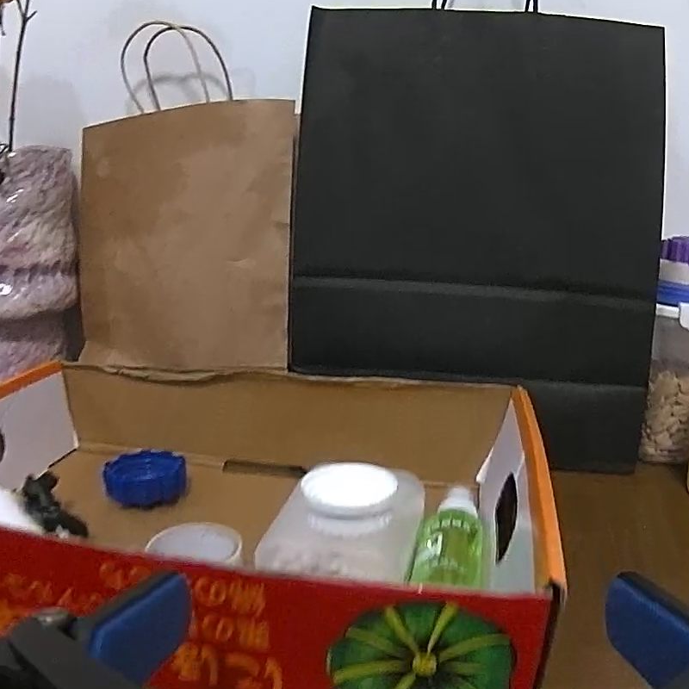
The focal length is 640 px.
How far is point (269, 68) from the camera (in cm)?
49.4
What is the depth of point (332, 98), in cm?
40.2
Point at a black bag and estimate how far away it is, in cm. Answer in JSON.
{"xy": [477, 178], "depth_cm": 40.9}
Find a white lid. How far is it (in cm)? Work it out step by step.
Pixel: (353, 489)
Edges: (301, 490), (397, 490)
Apparent size = 397 - 301 = 96 px
Physical size ≈ 4.1 cm
Distance = focal length * physical size / apparent size = 640 * 4.1 / 96 = 27.3 cm
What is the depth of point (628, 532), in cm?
36.7
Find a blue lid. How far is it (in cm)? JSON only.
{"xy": [147, 478], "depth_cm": 36.2}
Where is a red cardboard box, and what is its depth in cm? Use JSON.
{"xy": [434, 664], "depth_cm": 19.1}
